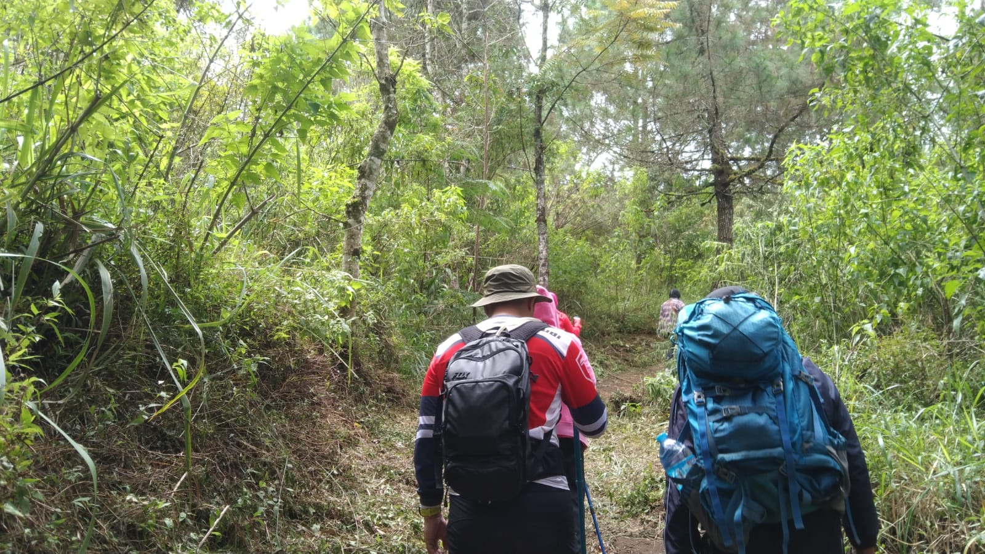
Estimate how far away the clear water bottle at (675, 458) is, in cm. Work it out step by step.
Edge pixels: (662, 433), (694, 479)
Physical span ≈ 20.6 cm
Span in pixels = sqrt((694 - 662)^2 + (479 - 433)^2) = 56 px
Focal length ≈ 620 px
Depth = focal length * physical span / span in pixels = 620 * 20.6 / 56 = 228.1 cm
